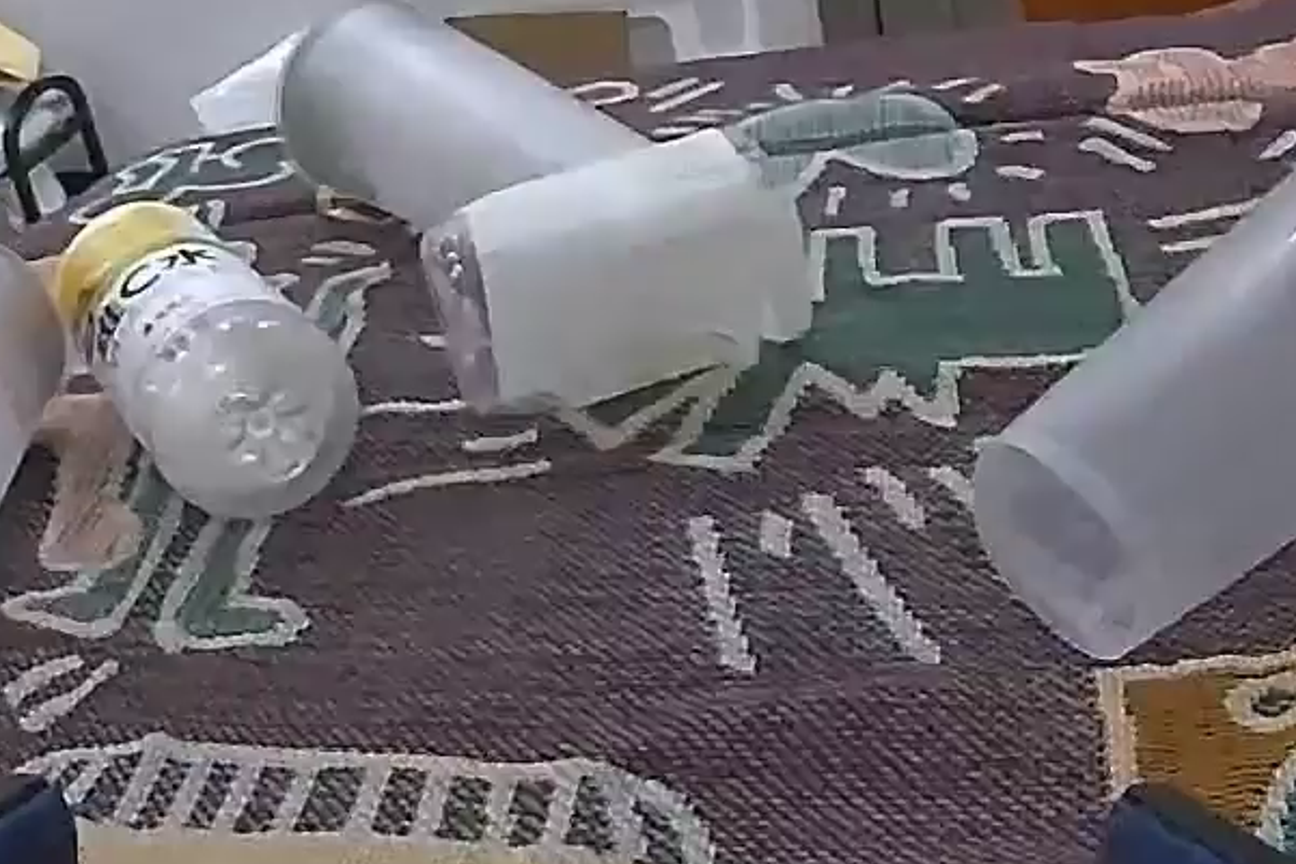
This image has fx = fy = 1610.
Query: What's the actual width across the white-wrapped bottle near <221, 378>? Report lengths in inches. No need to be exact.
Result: approximately 2 in
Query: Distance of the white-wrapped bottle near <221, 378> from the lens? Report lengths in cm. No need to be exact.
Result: approximately 45 cm
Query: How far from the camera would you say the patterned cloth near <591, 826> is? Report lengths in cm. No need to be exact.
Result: approximately 32 cm
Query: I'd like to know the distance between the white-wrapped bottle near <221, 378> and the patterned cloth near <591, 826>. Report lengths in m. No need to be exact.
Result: approximately 0.18 m
